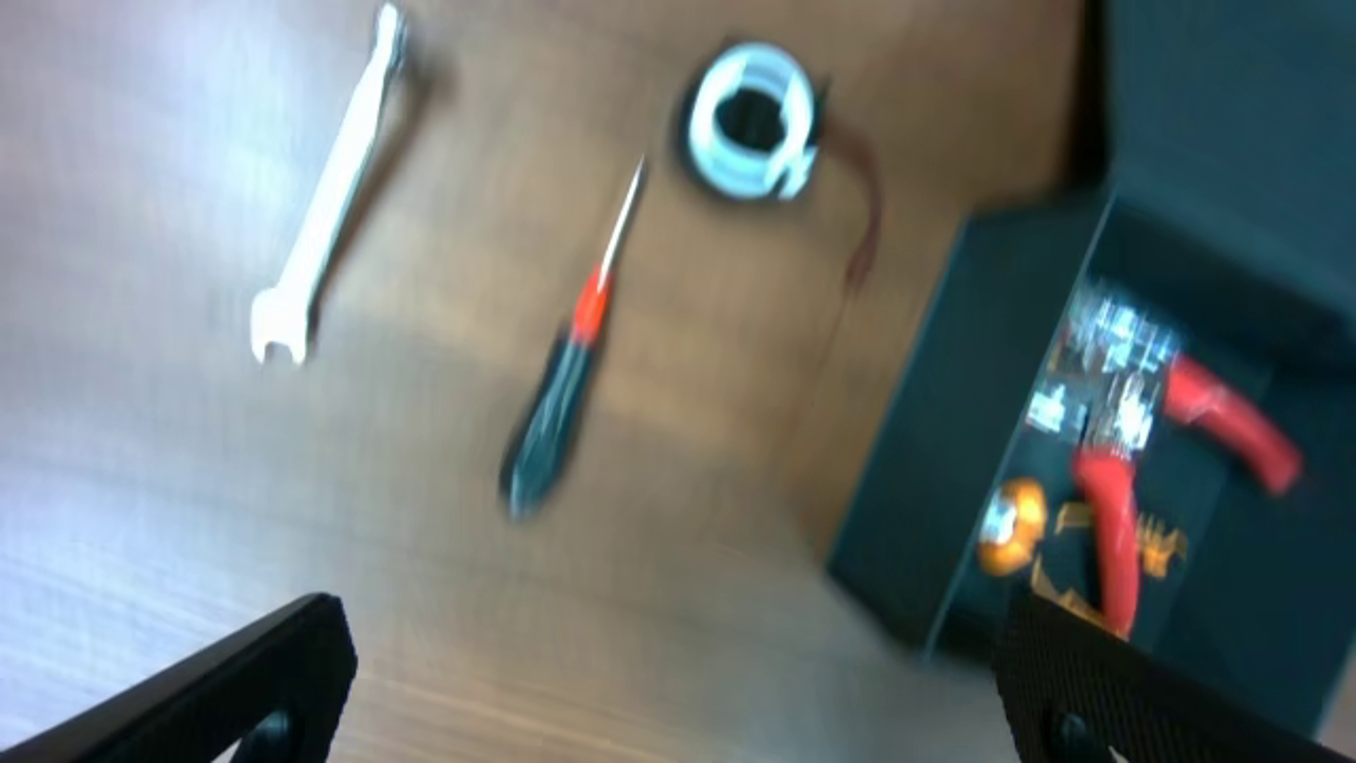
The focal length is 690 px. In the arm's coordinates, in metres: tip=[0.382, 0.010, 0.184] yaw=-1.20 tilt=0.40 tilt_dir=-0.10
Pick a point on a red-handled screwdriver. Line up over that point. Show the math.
Red-handled screwdriver: at (543, 437)
Where the gripper would land: (588, 416)
Error right in the picture: about -0.018 m
Error up in the picture: about -0.006 m
Picture right, in the arm's axes = (cos(yaw), sin(yaw)) = (cos(-1.20), sin(-1.20)) = (0.362, -0.932)
Picture up, in the arm's axes = (-sin(yaw), cos(yaw)) = (0.932, 0.362)
Move = error right * picture right + error up * picture up = -0.018 * (0.362, -0.932) + (-0.006) * (0.932, 0.362) = (-0.012, 0.015) m
Goal = tip + move = (0.382, 0.010) + (-0.012, 0.015) = (0.370, 0.025) m
Distance to move = sqrt((-0.012)^2 + 0.015^2) = 0.019 m
Lined up before the move (within 0.02 m)? 0.019 < 0.02, so yes
